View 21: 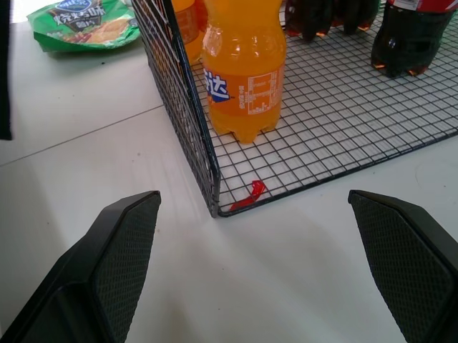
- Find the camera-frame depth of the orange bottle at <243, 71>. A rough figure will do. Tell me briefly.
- Approximately 19 cm.
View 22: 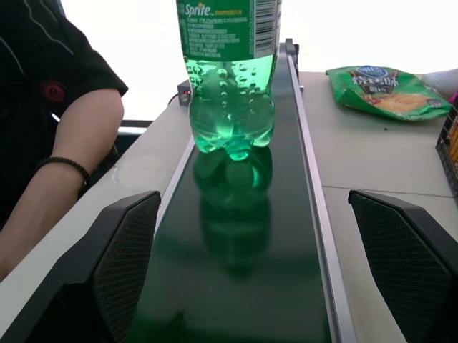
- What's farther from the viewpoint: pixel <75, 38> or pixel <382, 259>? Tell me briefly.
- Looks like pixel <75, 38>.
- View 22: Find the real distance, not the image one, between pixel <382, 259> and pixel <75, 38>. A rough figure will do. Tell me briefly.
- It's about 59 cm.
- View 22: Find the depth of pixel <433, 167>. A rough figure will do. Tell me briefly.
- Around 29 cm.
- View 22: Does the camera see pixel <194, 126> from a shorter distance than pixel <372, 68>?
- yep
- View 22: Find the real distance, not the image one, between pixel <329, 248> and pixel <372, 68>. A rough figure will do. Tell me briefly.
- approx 42 cm
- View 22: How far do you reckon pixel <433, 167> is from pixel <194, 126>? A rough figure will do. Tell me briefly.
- They're about 25 cm apart.
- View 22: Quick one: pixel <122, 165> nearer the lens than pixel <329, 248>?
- nope
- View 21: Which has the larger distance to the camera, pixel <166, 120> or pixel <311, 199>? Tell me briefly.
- It's pixel <166, 120>.
